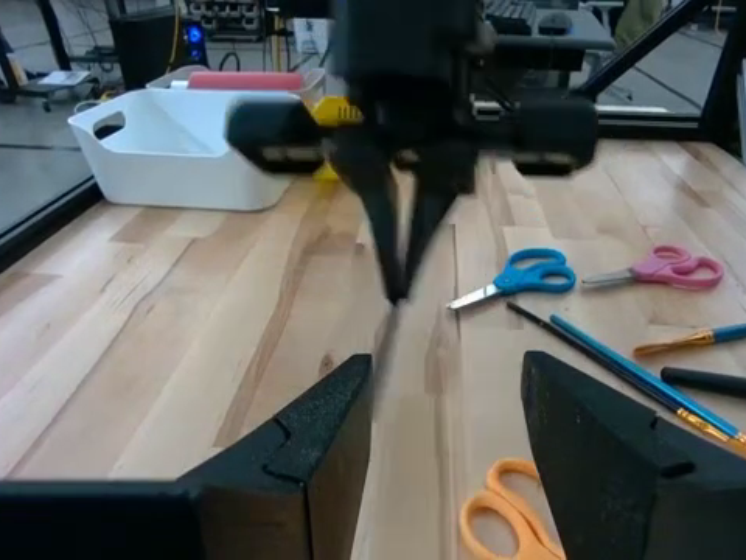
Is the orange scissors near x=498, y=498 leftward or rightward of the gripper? right
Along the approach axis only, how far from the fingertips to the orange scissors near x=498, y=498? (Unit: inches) 4 inches
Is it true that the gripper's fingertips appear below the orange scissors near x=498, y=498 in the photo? no
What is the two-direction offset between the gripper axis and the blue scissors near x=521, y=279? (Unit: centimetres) 8 centimetres to the right, 7 centimetres down
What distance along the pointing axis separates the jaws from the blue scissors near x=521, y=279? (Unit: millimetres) 271 millimetres
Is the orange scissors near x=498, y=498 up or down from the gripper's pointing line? down
